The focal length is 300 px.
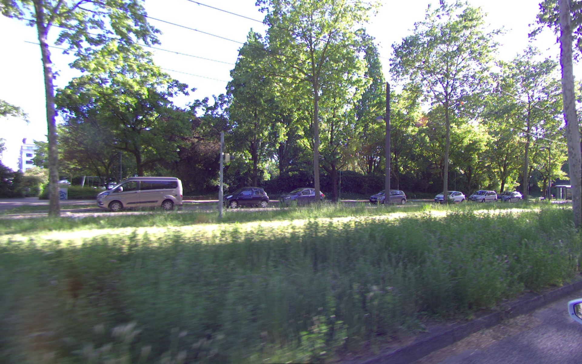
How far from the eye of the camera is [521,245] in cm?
490

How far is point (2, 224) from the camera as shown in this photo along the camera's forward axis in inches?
339

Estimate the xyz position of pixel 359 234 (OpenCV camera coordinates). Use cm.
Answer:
(111, 81, 498)

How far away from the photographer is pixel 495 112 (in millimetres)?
28494

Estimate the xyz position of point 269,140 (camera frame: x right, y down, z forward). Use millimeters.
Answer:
(-2165, -3758, 26601)

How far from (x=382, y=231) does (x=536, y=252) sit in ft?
7.45

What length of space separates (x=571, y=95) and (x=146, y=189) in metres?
19.9

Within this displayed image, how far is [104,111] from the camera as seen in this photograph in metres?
21.3

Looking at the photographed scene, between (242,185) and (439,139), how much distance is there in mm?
26406

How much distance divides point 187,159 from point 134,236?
99.3ft

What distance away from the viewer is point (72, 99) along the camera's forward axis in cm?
1773

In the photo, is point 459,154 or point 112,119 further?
point 459,154

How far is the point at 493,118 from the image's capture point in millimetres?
27738

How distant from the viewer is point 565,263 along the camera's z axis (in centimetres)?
409

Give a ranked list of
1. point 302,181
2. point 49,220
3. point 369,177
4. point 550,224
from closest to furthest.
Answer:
point 550,224
point 49,220
point 302,181
point 369,177

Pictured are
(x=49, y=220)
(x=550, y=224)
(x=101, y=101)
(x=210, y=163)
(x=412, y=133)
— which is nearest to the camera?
(x=550, y=224)

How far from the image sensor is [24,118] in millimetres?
23431

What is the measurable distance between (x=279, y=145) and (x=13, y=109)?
25.1 meters

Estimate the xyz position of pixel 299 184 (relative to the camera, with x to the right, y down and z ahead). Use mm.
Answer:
(723, 55, 37621)

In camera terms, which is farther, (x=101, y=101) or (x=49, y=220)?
(x=101, y=101)

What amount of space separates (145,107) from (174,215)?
12662mm

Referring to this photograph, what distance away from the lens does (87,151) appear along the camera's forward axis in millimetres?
29418

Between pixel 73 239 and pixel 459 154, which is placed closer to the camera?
pixel 73 239
